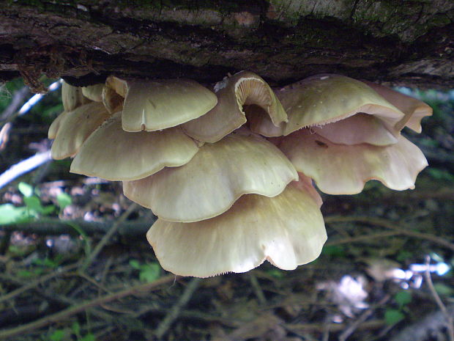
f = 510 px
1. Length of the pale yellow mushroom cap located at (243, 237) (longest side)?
0.090 m
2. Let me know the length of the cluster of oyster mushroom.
0.192 m
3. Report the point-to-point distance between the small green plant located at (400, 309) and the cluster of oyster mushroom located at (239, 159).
0.309 m
